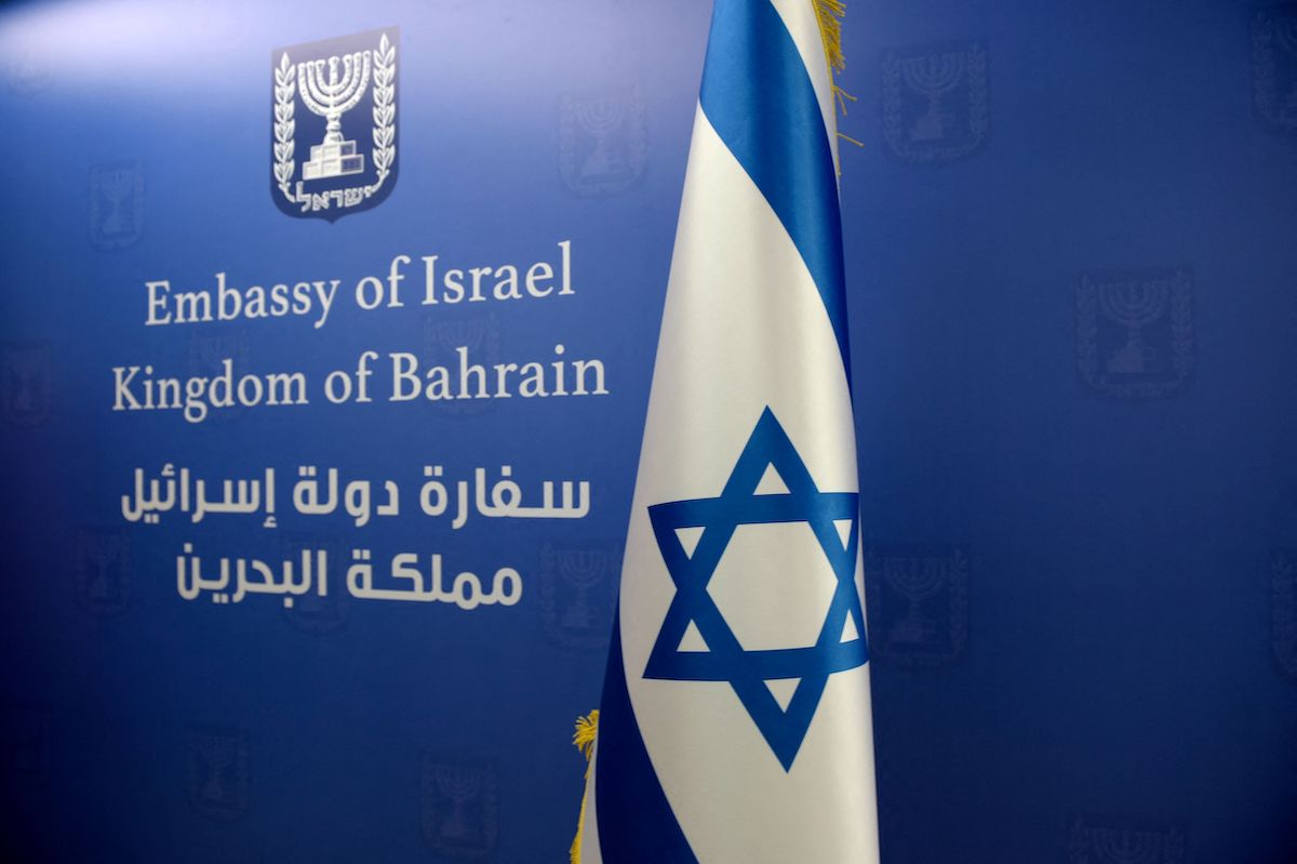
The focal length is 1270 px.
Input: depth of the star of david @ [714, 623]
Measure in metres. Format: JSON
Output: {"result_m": 1.199}
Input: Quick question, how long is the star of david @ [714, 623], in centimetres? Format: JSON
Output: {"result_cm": 34.0}
